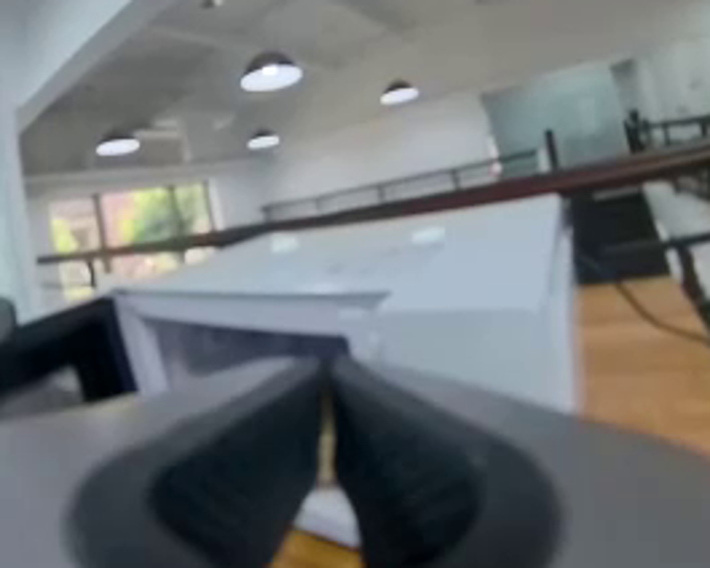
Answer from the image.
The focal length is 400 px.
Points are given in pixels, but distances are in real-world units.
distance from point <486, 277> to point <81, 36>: 251.1 centimeters
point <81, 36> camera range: 165.1 centimeters
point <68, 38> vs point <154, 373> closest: point <154, 373>
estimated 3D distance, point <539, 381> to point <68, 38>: 276.9 centimeters
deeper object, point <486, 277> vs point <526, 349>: point <486, 277>
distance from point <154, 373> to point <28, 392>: 13.9 centimeters
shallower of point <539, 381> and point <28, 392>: point <539, 381>
